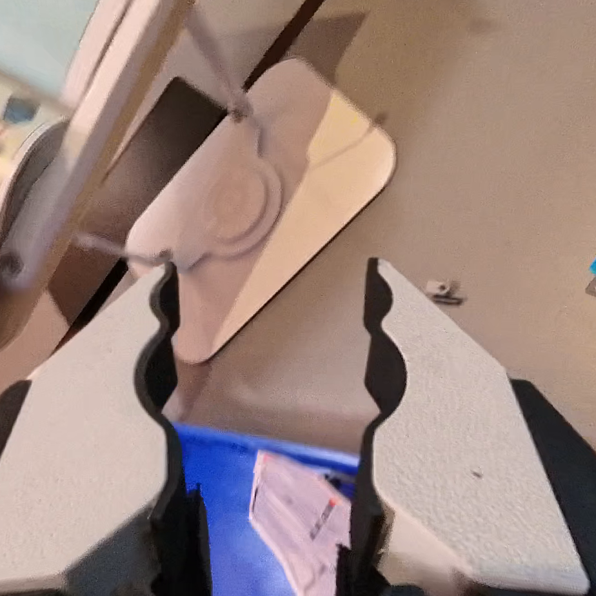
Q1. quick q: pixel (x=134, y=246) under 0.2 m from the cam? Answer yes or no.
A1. no

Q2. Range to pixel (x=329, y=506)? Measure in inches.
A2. 10.4 in

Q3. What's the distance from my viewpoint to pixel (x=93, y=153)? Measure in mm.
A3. 260 mm

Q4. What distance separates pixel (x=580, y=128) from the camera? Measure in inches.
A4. 12.2 in

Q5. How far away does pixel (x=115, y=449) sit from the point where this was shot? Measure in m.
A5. 0.076 m

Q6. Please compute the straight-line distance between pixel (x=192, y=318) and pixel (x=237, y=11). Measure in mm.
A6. 294 mm

